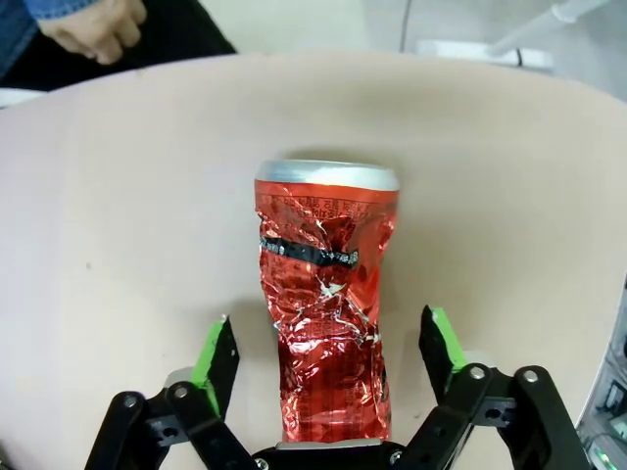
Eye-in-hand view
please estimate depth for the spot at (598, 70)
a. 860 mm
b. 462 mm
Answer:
a.
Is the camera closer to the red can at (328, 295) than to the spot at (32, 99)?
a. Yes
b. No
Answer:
a.
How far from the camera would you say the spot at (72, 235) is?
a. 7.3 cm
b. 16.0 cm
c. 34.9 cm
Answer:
b.
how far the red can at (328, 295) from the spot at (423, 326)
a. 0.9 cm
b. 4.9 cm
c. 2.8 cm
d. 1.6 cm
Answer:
b.
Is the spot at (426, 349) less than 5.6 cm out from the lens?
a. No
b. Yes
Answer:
a.
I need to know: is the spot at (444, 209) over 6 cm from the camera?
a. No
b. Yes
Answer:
b.
